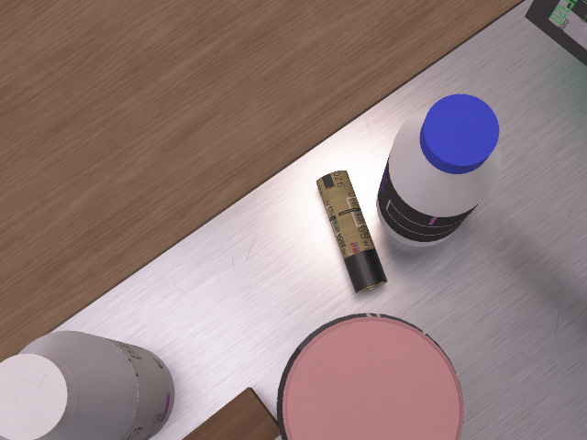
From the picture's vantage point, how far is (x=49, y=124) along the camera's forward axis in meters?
1.317

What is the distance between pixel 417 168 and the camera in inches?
13.81

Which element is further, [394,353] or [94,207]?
[94,207]

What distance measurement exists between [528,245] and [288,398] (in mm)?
181

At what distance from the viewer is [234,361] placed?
44.3 centimetres

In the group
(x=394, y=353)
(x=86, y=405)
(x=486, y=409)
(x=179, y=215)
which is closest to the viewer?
(x=86, y=405)

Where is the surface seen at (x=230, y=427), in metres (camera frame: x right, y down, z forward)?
(-0.032, 0.104, 0.414)

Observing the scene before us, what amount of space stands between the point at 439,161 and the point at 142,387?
16.0 cm

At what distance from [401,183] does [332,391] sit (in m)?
0.095

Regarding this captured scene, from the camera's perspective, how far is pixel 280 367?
0.442m

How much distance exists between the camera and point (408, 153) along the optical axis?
0.354m

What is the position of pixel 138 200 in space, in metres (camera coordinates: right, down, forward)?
(-0.241, -0.031, 1.288)

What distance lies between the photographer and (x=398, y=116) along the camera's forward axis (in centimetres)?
46.9

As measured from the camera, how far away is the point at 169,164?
4.259 ft

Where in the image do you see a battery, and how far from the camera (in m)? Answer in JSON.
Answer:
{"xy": [351, 231], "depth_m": 0.437}

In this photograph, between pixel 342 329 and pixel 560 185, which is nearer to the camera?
pixel 342 329

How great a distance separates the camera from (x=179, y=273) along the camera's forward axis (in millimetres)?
454

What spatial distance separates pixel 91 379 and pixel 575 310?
26.3cm
